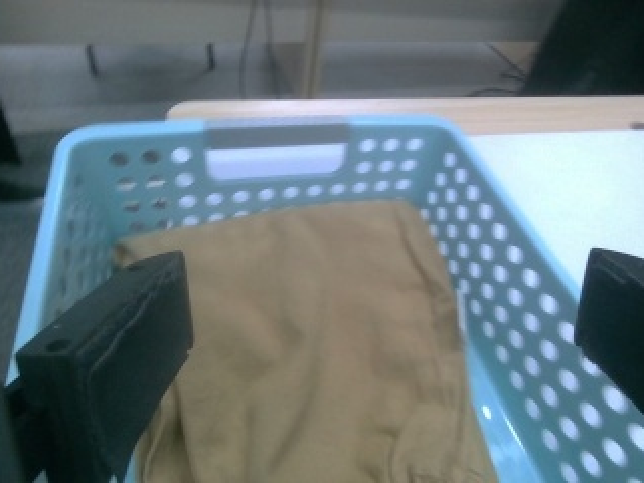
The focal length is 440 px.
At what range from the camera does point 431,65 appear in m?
1.92

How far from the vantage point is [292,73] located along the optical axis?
159.4 centimetres

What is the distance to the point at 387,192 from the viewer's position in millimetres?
289

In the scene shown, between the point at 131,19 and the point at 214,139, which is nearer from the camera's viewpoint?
the point at 214,139

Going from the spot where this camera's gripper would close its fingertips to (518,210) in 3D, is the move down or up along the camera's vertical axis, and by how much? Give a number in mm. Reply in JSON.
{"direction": "up", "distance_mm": 23}

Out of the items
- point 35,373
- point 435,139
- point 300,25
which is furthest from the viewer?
point 300,25

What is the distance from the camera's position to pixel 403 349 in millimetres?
221

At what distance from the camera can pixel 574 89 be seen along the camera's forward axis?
1.42 m

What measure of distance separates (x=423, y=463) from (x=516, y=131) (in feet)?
1.29

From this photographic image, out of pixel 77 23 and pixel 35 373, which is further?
pixel 77 23

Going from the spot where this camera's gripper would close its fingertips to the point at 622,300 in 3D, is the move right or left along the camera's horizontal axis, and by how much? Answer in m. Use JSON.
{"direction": "right", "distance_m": 0.042}

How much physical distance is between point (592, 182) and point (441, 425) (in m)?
0.31

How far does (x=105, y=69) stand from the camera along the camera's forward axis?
5.163 ft

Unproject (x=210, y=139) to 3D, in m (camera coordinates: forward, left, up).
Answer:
(0.232, 0.058, 0.054)

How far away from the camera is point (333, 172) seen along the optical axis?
266 mm

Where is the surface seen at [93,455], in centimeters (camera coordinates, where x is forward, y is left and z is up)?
(6.2, 3.2, -3.0)

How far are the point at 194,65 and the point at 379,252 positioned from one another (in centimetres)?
163.5

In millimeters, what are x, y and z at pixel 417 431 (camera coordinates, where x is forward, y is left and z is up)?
(190, -42, -84)

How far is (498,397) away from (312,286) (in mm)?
117

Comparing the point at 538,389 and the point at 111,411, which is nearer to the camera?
the point at 111,411

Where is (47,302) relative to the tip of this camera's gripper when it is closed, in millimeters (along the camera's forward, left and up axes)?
(40, 108, -14)

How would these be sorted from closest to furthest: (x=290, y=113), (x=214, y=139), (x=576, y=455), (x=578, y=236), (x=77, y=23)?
(x=576, y=455) < (x=214, y=139) < (x=578, y=236) < (x=290, y=113) < (x=77, y=23)

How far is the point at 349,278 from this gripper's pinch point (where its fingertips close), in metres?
0.14

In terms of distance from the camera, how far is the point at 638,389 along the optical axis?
0.249ft

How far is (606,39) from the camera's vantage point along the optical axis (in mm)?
1289

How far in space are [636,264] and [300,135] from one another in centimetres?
19.0
